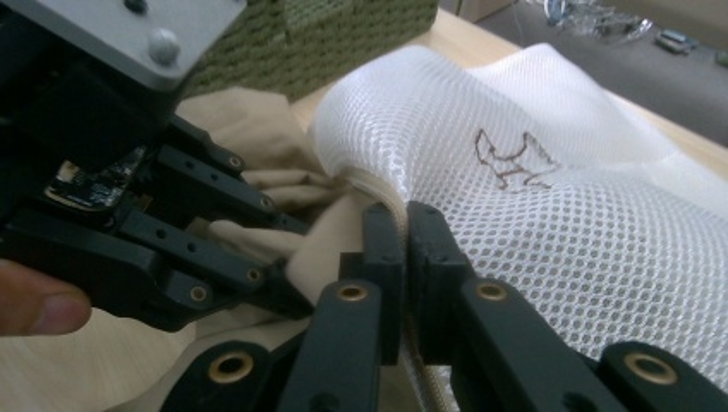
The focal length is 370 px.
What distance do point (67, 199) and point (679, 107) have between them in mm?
2106

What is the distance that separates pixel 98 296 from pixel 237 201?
66mm

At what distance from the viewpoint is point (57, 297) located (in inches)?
3.91

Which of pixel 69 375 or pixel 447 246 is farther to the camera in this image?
pixel 69 375

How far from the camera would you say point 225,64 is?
0.952 feet

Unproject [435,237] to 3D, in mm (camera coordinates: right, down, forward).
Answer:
(16, 7, 84)

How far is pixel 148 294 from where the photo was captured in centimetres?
10.8

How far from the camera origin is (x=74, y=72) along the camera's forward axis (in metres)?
0.078

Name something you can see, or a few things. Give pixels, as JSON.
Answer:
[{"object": "white mesh bag", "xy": [558, 256]}]

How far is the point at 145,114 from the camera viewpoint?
87mm

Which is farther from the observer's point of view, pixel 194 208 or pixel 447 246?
pixel 194 208

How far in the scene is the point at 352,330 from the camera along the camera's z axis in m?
0.060

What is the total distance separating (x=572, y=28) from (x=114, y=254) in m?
2.306

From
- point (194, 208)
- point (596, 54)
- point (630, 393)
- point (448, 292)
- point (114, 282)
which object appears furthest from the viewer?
point (596, 54)

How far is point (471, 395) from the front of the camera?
68 millimetres

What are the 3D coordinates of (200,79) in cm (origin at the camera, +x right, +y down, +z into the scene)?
(-12.4, -9.6, 28.2)

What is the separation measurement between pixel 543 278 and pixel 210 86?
0.892ft

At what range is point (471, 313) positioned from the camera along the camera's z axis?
64mm
